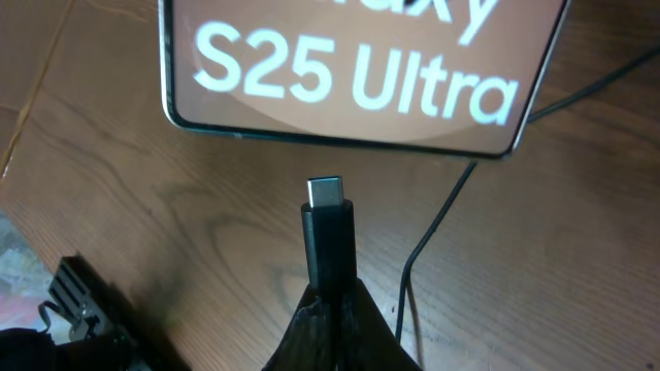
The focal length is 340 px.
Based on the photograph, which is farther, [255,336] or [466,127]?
[255,336]

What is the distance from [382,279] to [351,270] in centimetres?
22.3

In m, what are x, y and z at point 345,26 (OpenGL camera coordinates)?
(0.003, 0.029, -0.061)

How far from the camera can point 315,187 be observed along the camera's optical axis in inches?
3.30

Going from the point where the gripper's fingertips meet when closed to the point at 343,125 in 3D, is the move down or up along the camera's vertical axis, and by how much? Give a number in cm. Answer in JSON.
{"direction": "up", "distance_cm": 4.7}

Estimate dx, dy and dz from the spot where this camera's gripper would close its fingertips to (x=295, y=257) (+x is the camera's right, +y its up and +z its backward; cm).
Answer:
(-3.2, -4.0, -24.6)

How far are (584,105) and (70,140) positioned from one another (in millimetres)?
736

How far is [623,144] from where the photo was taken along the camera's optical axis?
232 mm

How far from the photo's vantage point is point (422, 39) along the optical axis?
0.064 meters

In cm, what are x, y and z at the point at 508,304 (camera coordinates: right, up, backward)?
(13.6, -9.0, -24.8)

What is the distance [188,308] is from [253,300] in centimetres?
10.0

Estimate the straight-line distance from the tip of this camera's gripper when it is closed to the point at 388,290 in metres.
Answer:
0.212

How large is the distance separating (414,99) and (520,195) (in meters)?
0.230

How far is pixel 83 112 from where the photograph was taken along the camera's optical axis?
586 mm

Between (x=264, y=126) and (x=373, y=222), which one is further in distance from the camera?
(x=373, y=222)

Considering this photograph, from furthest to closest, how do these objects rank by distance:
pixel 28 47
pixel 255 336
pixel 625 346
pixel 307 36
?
1. pixel 28 47
2. pixel 255 336
3. pixel 625 346
4. pixel 307 36

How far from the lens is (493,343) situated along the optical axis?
249mm

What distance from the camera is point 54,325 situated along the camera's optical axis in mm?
441

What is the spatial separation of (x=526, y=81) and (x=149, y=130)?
52.1 cm

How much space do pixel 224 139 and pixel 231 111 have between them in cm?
36.7

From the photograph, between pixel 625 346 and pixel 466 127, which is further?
pixel 625 346

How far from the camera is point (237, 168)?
0.396 m

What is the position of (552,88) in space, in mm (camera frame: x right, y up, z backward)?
(175, 75, -258)

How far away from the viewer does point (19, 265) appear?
2.567ft

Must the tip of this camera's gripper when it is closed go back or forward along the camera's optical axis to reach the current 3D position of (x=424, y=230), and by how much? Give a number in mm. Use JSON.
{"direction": "forward", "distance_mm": 191}

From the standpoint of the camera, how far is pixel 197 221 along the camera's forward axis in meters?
0.414

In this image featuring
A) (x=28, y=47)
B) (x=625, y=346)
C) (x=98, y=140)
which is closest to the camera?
(x=625, y=346)
